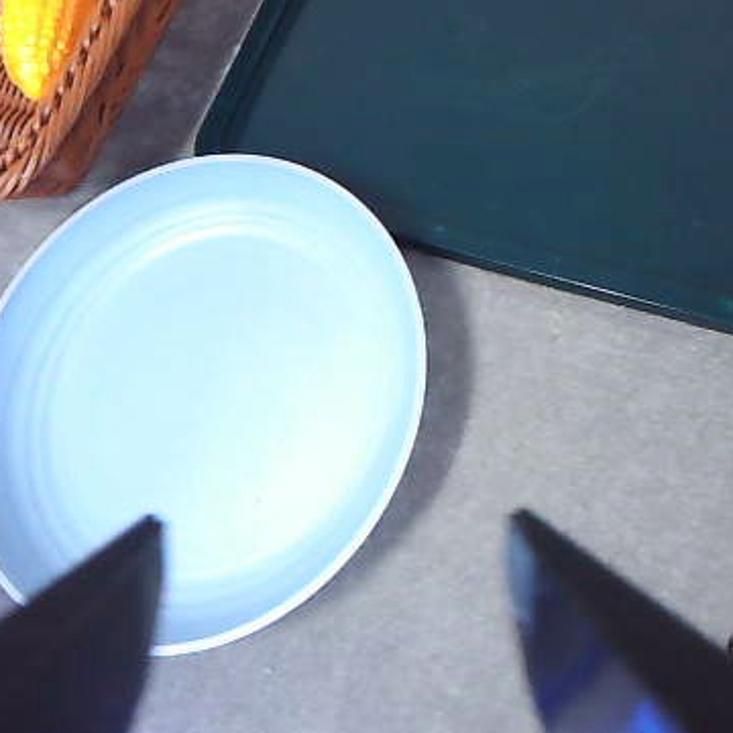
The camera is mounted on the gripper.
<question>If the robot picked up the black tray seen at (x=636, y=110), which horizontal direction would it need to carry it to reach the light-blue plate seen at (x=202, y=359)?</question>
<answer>Left.</answer>
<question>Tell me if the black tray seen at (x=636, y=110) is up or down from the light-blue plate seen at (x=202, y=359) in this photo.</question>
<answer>Up.</answer>
